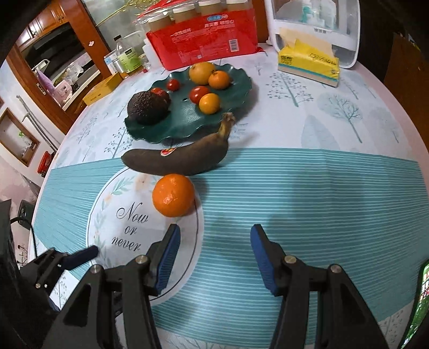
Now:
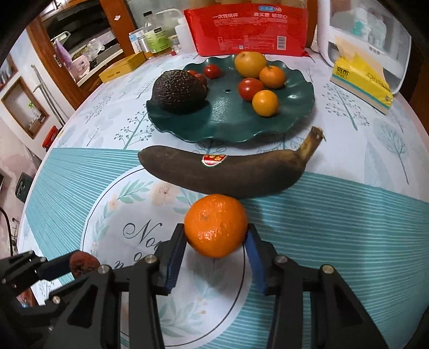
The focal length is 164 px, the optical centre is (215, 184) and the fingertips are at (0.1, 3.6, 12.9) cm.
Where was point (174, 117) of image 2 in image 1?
[147, 127]
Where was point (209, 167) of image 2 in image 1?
[165, 157]
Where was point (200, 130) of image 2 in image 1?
[164, 133]
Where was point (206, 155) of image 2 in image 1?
[163, 150]
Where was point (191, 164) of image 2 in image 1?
[154, 158]
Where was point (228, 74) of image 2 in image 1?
[186, 84]
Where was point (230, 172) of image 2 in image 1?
[177, 157]
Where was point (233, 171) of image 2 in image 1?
[179, 156]
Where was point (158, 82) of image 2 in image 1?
[130, 104]
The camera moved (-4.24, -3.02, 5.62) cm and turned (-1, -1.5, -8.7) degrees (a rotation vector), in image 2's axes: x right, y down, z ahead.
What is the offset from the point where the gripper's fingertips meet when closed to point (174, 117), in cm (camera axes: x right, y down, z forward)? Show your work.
Same point in image 1: (147, 127)
Lens distortion: too large to triangulate
Estimated depth: about 19.5 cm
Right of the camera: about -5.3 cm
Down from the camera: about -8.7 cm
Offset = (right, down, depth) - fingertips = (-5.3, -8.7, 19.5) - (0.1, 3.6, 12.9) = (-5.4, -12.3, 6.6) cm
Between the fingers? no
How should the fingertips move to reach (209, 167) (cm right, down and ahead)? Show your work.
Same point in image 1: (165, 157)
Lens distortion: small
With the camera's turn undone = (165, 157) rotated by (1, 1.5, 8.7) degrees = (174, 147)
Parallax in x = 174 - 209 = -35 px
Pixels from centre = 174 - 215 = -41 px
Depth = (focal length * move right - pixels from centre * move ahead) / parallax = (164 * (-4.24) - (-41) * 5.62) / (-35) = (-695.36 - (-230.42)) / (-35) = -464.94 / (-35) = 13.3 cm
Right of the camera = (x - centre x) * depth / focal length = (209 - 215) * 13.3 / 164 = -0.5 cm
Down from the camera = (y - centre y) * depth / focal length = (167 - 184) * 13.3 / 164 = -1.4 cm
Offset = (right, down, depth) - fingertips = (-0.5, -1.4, 13.3) - (0.1, 3.6, 12.9) = (-0.6, -5.0, 0.4) cm
Between the fingers? no
